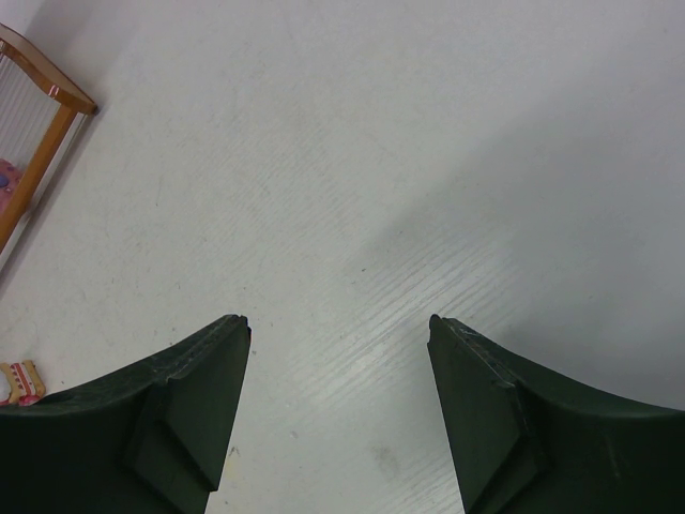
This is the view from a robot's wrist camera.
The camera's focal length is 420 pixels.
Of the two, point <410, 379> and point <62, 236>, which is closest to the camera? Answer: point <410, 379>
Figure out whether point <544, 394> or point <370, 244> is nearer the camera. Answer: point <544, 394>
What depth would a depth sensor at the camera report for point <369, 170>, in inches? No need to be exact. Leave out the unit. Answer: 9
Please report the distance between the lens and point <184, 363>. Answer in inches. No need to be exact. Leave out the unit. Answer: 4
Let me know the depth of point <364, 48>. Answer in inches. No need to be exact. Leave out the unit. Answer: 10
